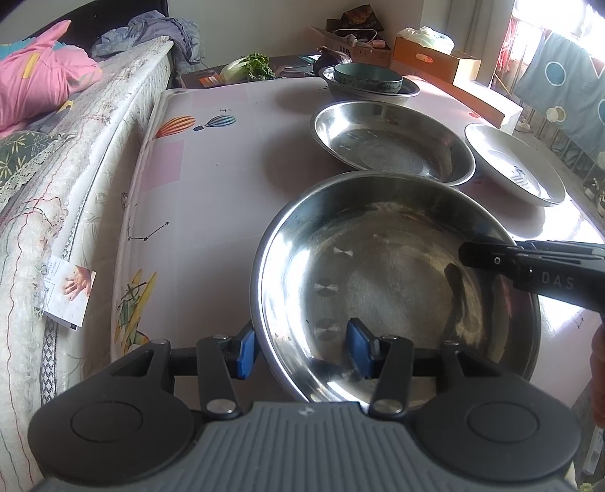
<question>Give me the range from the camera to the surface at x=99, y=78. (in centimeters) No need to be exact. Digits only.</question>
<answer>49</answer>
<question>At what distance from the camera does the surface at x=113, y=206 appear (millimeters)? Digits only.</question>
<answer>376</answer>
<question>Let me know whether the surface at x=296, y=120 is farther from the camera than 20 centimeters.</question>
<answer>Yes</answer>
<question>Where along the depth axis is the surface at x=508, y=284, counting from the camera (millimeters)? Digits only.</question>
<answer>157</answer>
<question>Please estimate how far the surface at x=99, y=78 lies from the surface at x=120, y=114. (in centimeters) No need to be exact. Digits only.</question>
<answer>32</answer>
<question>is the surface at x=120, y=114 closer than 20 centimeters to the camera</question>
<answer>No</answer>
